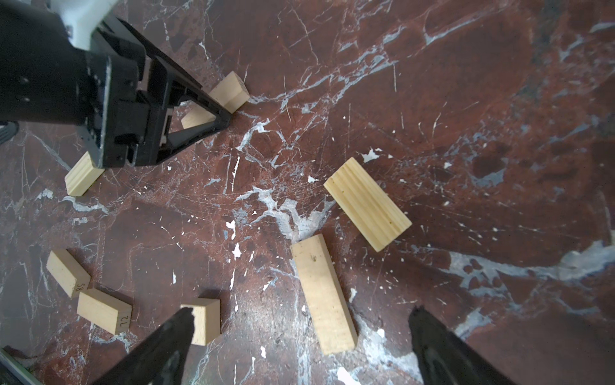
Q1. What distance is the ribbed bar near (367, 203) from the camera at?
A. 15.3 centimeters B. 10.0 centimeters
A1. A

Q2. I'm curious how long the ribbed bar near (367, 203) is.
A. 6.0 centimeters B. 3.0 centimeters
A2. A

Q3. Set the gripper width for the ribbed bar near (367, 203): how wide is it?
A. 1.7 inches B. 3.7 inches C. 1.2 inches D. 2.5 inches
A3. C

